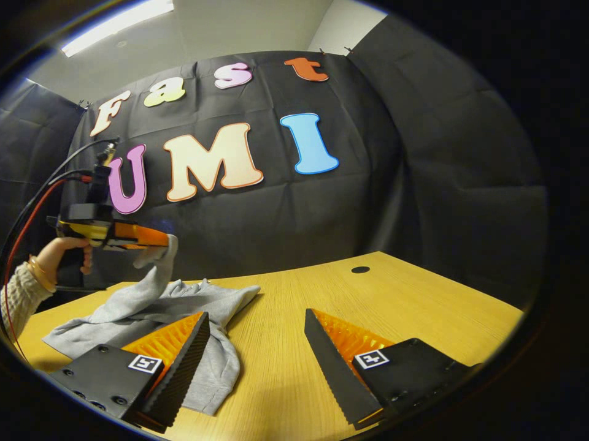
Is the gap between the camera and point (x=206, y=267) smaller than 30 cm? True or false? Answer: false
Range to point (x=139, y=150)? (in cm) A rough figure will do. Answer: 60 cm
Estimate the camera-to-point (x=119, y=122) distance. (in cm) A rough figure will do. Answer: 58 cm
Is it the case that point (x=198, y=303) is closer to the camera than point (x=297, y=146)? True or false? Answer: true
